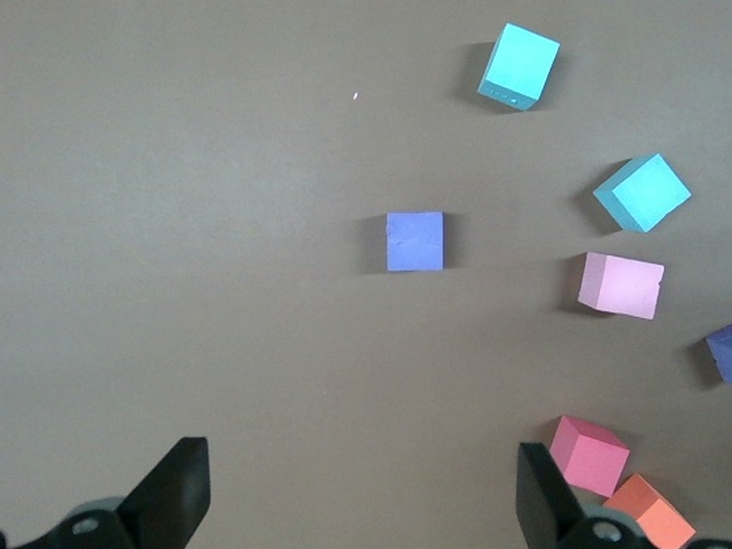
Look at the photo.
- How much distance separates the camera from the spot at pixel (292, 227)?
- about 62.5 cm
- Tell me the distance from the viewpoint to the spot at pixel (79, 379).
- about 66.3 cm
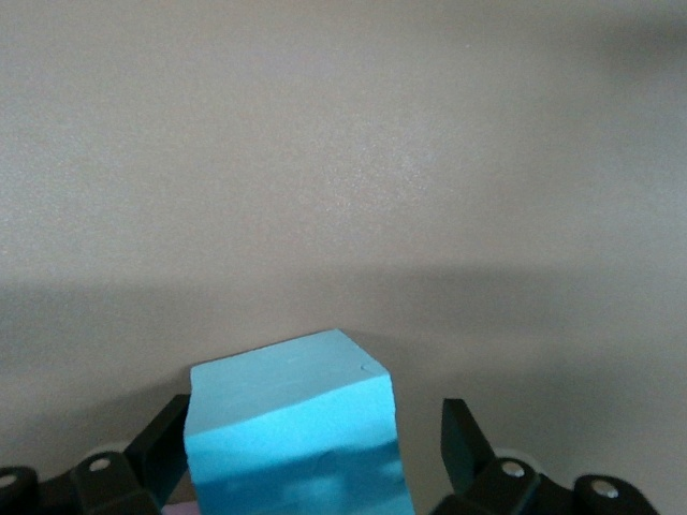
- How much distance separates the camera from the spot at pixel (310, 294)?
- about 17.7 cm
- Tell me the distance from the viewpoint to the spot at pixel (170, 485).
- about 12.8 cm
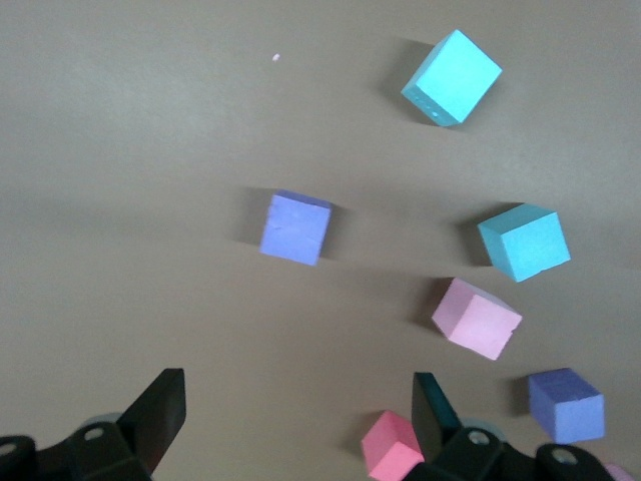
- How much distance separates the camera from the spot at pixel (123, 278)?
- about 45.8 cm
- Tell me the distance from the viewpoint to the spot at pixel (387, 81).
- about 42.0 cm
